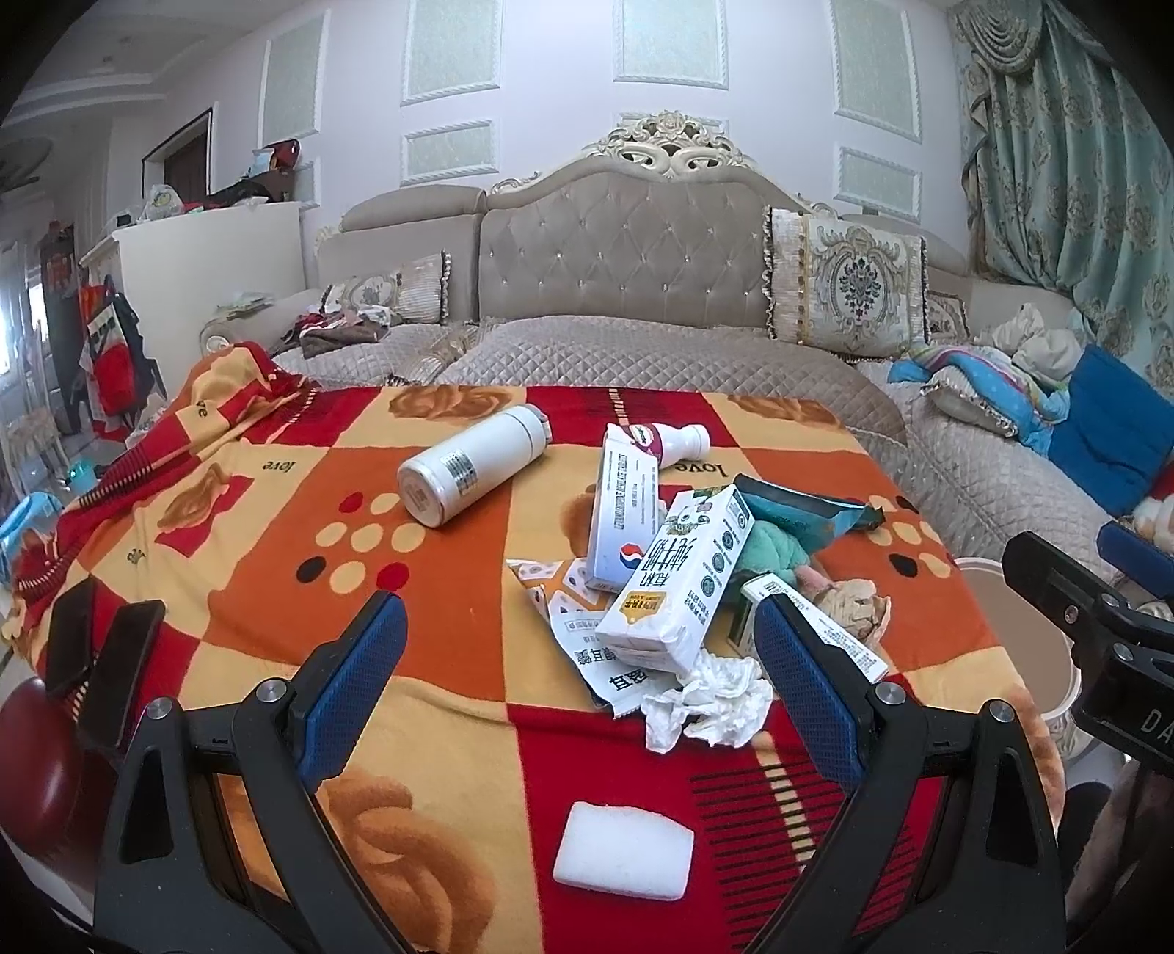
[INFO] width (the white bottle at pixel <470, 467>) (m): 0.061
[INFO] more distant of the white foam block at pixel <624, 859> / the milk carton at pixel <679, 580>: milk carton
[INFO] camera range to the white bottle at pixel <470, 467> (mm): 388
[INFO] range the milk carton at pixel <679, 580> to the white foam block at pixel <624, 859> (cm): 14.4
